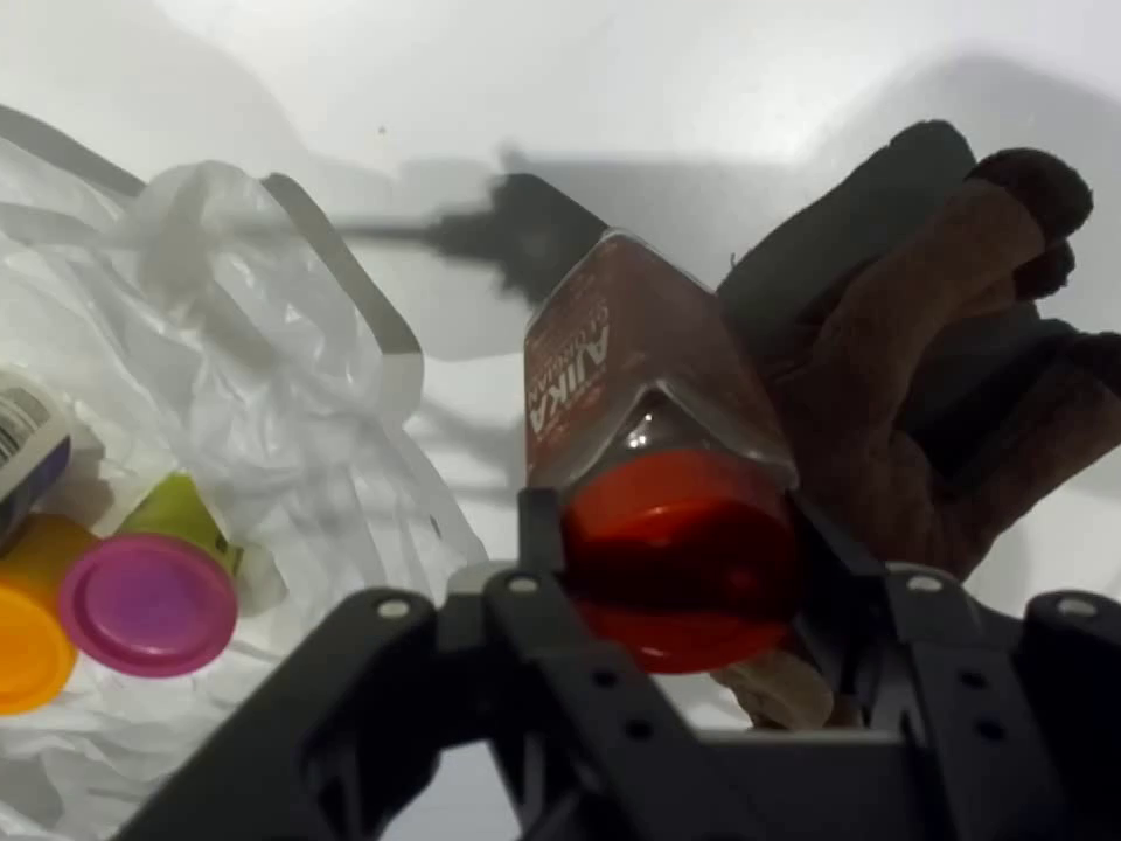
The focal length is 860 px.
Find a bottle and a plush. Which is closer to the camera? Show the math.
Bottle: pixel (656, 445), depth ≈ 16.1 cm
Plush: pixel (1087, 387), depth ≈ 24.9 cm
Depths: 16.1 < 24.9
Closer: bottle
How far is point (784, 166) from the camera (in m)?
0.261
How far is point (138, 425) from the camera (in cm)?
26.5
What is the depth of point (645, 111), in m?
0.253
